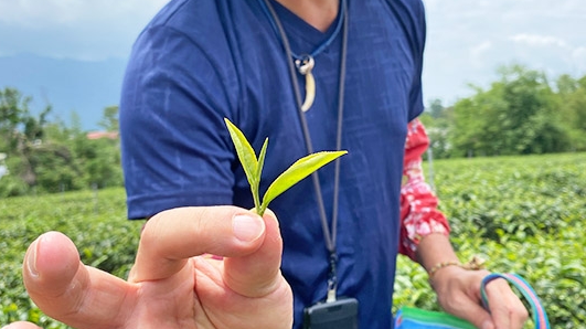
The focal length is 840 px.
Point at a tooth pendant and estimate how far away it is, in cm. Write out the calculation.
Position in the image: (309, 80)
Edge pixels: (306, 56), (309, 108)
Apparent size = sqrt((309 - 306)**2 + (108 - 56)**2) = 52 px
True size ~ 6.0 cm
Depth = focal length * true size / apparent size = 840 * 6.0 / 52 = 96.9 cm
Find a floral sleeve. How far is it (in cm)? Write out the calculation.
Position in the image: (417, 195)
Edge pixels: (415, 119), (415, 258)
Apparent size = 258 - 119 = 139 px
True size ~ 19.5 cm
Depth = focal length * true size / apparent size = 840 * 19.5 / 139 = 117.8 cm
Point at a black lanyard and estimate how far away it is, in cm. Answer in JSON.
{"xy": [306, 133], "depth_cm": 94.6}
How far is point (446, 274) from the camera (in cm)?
111.4
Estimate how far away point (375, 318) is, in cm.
106.1
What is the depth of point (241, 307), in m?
0.706
